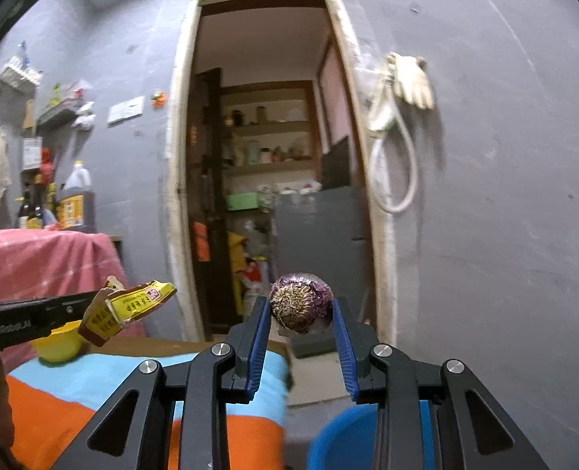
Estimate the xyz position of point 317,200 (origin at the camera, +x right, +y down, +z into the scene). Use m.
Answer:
(0.135, -0.167, 1.173)

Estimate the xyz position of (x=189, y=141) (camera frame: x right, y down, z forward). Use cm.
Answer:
(-40.2, -37.4, 87.2)

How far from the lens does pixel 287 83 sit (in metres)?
1.991

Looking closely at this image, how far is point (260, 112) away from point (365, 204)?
161.9 cm

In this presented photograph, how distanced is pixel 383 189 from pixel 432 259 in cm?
29.2

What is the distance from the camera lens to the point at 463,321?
1.762ft

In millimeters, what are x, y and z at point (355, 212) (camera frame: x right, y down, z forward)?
(332, -114, 1196)

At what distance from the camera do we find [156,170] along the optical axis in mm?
752

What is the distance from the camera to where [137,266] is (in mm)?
745

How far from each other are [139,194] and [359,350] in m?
0.893

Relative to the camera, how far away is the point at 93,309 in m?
0.119

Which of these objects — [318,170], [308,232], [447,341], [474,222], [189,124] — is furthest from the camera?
[318,170]

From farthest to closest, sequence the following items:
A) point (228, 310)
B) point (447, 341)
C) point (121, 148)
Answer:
point (228, 310) > point (121, 148) > point (447, 341)

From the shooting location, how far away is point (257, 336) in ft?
0.281

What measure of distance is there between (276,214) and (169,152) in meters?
0.569

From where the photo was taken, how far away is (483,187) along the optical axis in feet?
1.458

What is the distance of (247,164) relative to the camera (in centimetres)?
203.2

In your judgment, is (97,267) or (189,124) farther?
(189,124)

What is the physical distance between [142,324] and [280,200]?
0.800 metres

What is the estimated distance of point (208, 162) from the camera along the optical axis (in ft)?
5.304

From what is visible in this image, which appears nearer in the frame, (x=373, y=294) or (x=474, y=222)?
(x=474, y=222)

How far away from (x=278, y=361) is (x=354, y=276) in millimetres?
948

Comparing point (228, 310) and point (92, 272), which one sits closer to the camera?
point (92, 272)
